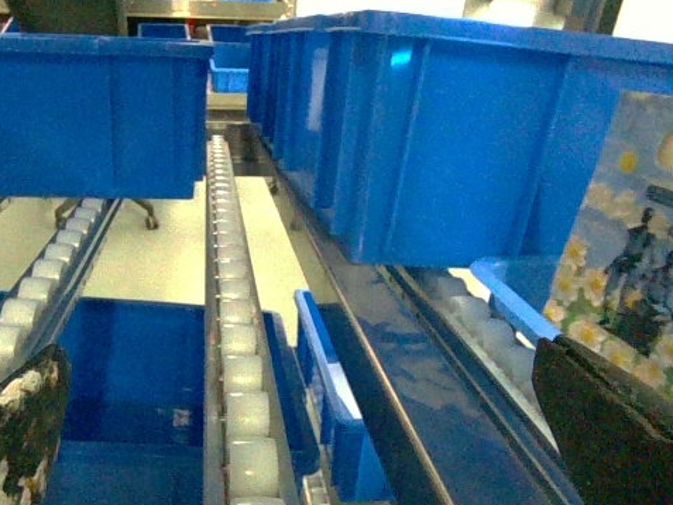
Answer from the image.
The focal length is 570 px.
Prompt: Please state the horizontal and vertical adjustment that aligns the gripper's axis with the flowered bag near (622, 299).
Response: right 17.8 cm / down 10.7 cm

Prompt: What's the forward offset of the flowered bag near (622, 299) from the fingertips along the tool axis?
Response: approx. 15.7 cm

